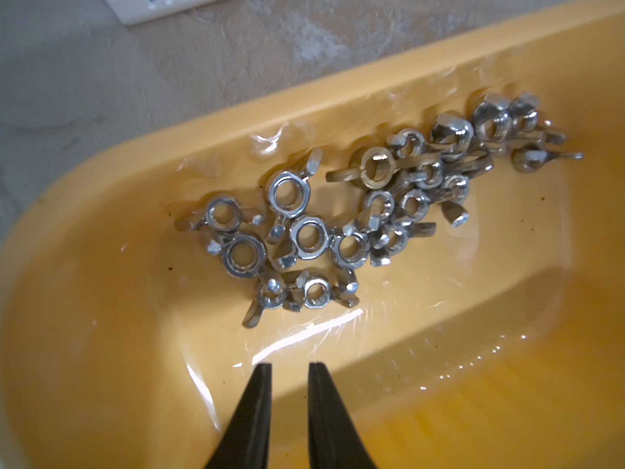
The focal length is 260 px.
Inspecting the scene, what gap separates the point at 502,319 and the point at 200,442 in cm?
17.5

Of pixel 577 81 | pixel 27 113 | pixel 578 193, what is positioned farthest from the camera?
pixel 578 193

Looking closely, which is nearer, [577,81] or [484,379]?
[577,81]

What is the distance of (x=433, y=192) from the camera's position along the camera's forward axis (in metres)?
0.130

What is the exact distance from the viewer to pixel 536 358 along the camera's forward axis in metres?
0.169

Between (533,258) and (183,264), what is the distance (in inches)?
7.49

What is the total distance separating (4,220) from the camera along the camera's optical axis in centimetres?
9.5

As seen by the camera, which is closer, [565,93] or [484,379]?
[565,93]

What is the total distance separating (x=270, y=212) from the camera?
0.115 meters

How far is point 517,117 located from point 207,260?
161 mm

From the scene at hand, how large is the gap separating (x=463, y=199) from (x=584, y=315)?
109 mm

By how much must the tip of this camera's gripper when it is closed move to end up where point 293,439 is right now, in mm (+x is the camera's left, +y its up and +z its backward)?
(3, -53, -45)

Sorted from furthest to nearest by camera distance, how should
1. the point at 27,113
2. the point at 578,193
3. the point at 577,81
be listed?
the point at 578,193
the point at 577,81
the point at 27,113

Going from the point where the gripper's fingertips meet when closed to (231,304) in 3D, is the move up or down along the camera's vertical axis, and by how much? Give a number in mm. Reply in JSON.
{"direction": "up", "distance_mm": 18}

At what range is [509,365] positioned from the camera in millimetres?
167

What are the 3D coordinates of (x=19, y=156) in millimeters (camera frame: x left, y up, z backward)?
(114, 28, -92)

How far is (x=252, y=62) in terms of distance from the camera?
108mm

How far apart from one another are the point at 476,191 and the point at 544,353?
0.348ft

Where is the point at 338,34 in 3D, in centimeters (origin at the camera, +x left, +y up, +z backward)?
(-1.1, 8.3, -11.5)

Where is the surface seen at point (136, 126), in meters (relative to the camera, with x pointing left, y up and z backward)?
(0.072, 0.041, -0.101)

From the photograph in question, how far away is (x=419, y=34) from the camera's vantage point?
0.125 metres

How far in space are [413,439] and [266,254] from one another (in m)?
0.122

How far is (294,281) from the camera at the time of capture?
0.403ft

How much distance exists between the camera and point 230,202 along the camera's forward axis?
107 mm

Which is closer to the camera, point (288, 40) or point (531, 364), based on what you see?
point (288, 40)

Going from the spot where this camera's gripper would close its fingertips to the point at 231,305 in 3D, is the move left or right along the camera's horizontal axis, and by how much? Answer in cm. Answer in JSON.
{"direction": "left", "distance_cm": 3.1}

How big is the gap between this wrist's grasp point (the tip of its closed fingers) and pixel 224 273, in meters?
0.051
